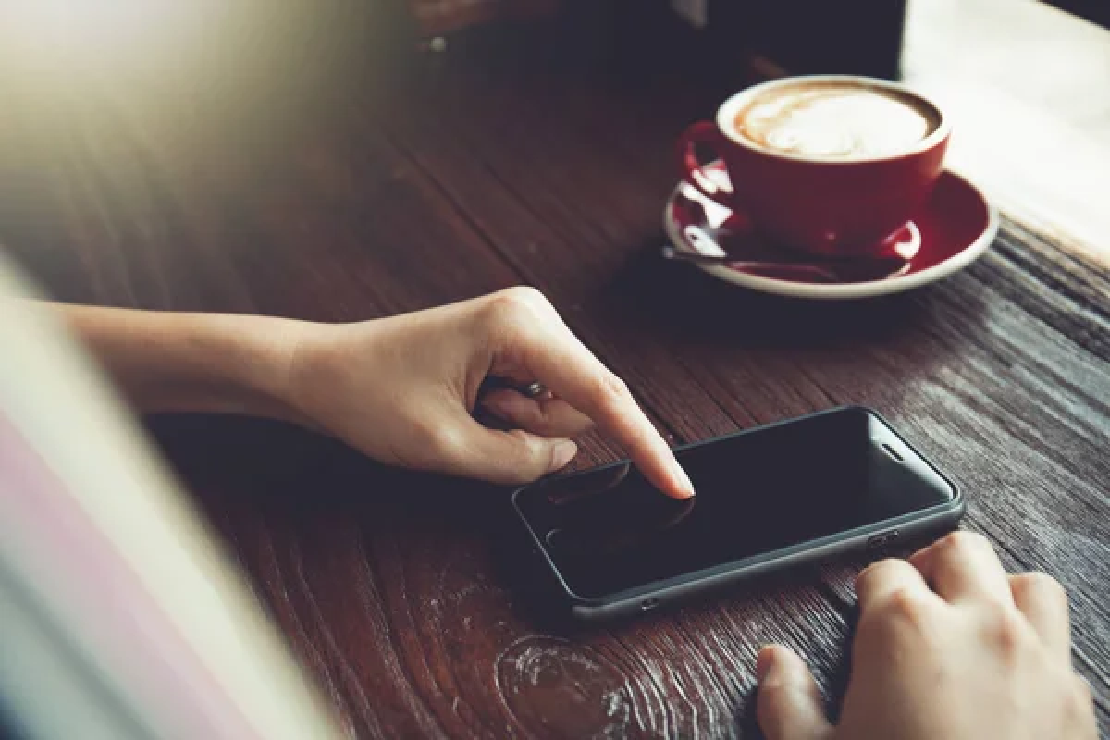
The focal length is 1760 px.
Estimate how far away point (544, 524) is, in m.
0.580
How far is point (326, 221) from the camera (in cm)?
81.0
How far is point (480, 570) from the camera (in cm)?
57.5
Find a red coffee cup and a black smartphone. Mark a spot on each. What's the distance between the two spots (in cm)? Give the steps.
Red coffee cup: at (818, 180), depth ≈ 68.7 cm
Black smartphone: at (731, 511), depth ≈ 58.1 cm
Gap in the image plane ≈ 12.9 cm
Depth gap = 68.7 - 58.1 = 10.6 cm
Total distance = √(gap in the image plane² + depth gap²) = √(12.9² + 10.6²) = 16.7 cm
